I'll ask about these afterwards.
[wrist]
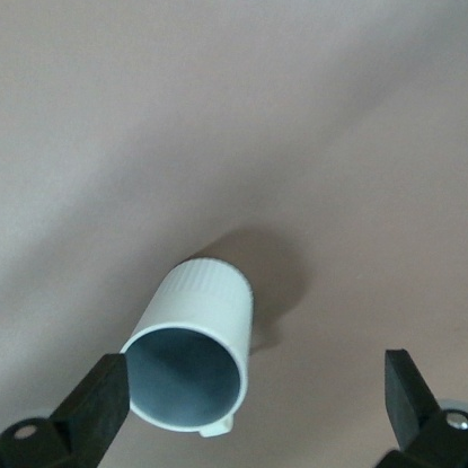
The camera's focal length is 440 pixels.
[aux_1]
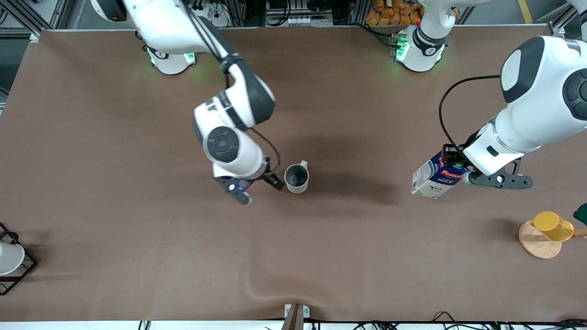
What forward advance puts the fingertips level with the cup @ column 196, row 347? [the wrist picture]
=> 15.1cm.
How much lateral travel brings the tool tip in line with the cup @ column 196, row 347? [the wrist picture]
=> Left by 5.5cm.
